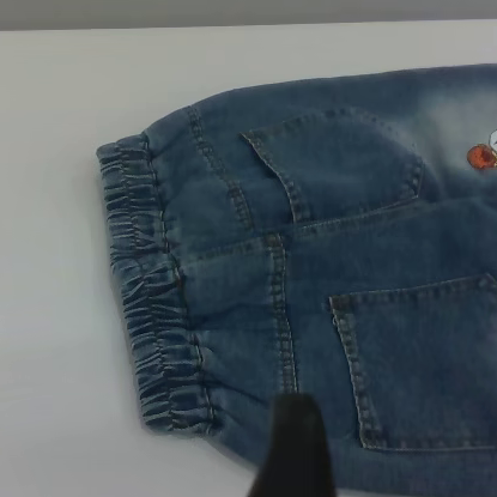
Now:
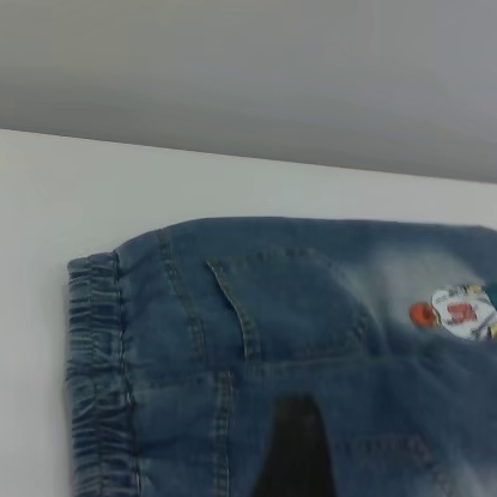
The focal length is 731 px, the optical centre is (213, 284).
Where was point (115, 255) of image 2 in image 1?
[145, 137]
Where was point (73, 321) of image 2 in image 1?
[111, 208]
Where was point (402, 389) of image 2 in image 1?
[467, 231]
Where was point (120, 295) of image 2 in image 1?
[155, 176]
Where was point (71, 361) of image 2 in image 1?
[114, 246]
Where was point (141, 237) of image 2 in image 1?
[170, 117]
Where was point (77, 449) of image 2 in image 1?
[132, 329]
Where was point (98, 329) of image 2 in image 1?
[137, 213]
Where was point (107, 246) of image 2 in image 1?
[134, 131]
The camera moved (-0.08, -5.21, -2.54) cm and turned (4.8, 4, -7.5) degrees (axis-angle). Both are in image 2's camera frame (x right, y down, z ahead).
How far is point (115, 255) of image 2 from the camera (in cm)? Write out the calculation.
Same point in image 1: (145, 137)
Lens distortion: small
With the camera's turn undone = (145, 137) rotated by (-4.8, -4, 7.5) degrees = (110, 188)
Parallax in y = 188 − 255 = -67 px
Pixels from centre = 188 − 284 = -96 px
Depth = (focal length × move down − pixels from centre × move ahead) / parallax = (731 × (-5.21) − (-96) × (-2.54)) / (-67) = (-3808.51 − 243.84) / (-67) = -4052.35 / (-67) = 60.5 cm
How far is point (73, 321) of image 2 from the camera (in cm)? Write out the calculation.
Same point in image 1: (111, 208)
Lens distortion: small
With the camera's turn undone = (111, 208) rotated by (-4.8, -4, 7.5) degrees = (66, 253)
Parallax in y = 253 − 321 = -68 px
Pixels from centre = 253 − 284 = -31 px
Depth = (focal length × move down − pixels from centre × move ahead) / parallax = (731 × (-5.21) − (-31) × (-2.54)) / (-68) = (-3808.51 − 78.74) / (-68) = -3887.25 / (-68) = 57.2 cm
